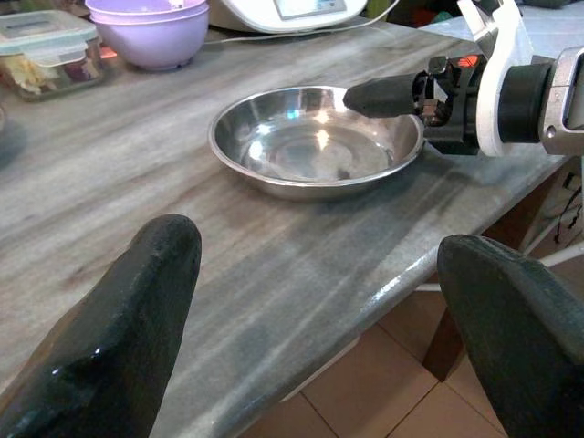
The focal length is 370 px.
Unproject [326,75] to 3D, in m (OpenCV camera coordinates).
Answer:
(0.037, -0.170, 0.438)

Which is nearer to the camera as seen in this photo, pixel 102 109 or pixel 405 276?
pixel 405 276

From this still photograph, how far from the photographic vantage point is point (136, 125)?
0.340m

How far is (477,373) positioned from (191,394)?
4.60 inches

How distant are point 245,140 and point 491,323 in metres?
0.253

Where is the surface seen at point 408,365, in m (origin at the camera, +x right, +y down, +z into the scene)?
(0.274, 0.352, 0.892)

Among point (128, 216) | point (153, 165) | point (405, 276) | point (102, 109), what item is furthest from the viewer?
point (102, 109)

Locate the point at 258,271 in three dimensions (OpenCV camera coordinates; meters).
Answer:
(-0.020, 0.029, 0.204)

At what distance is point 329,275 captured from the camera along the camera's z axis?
20.4cm

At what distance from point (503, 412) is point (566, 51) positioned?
0.210m

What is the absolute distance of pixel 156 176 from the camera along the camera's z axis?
0.275 meters

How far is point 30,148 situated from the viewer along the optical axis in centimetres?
31.0

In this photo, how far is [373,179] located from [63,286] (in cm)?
18.3

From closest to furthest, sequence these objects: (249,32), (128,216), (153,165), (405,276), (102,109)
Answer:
1. (405,276)
2. (128,216)
3. (153,165)
4. (102,109)
5. (249,32)

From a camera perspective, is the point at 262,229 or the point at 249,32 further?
the point at 249,32

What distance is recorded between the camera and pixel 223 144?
0.272 meters

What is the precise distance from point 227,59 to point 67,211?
0.315 meters

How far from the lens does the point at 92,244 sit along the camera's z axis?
0.727 feet

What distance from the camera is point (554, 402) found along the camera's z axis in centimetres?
6.0

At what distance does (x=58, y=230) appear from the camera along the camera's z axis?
231 mm

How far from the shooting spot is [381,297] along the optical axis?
7.57 inches

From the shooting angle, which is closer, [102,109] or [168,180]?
[168,180]

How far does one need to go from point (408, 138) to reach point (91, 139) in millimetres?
266
